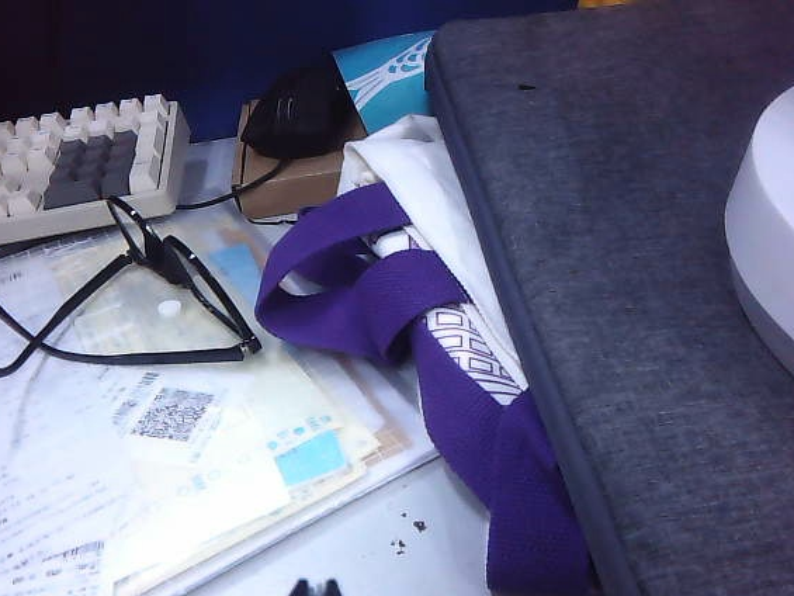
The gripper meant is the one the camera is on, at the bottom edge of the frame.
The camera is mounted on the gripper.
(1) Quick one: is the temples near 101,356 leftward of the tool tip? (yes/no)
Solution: yes
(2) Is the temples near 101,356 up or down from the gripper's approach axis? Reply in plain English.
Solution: Move down.
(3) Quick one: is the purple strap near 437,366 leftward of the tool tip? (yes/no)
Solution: no
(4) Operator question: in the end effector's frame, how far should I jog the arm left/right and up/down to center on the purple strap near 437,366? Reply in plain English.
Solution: It's 3.1cm right and 6.3cm down.
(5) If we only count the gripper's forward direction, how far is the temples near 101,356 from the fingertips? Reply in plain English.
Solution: 20.8cm along the approach axis.
